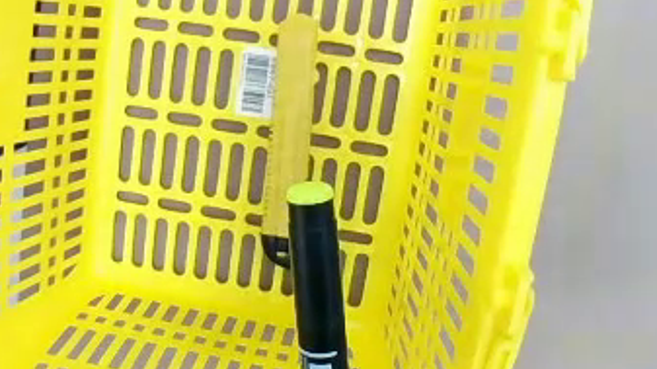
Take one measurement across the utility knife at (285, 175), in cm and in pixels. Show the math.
Physical size ≈ 14.4 cm
Edge pixels: (280, 266), (296, 15)
Size in the image = √((296 − 280)² + (266 − 15)²) = 252 px
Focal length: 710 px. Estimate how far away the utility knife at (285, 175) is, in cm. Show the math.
Depth = focal length × physical size / size in the image = 710 × 14.4 / 252 = 40.6 cm
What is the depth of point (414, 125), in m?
0.39
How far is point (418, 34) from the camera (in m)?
0.38
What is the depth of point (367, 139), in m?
0.40
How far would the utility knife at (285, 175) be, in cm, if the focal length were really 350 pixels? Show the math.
Depth = focal length × physical size / size in the image = 350 × 14.4 / 252 = 20.0 cm
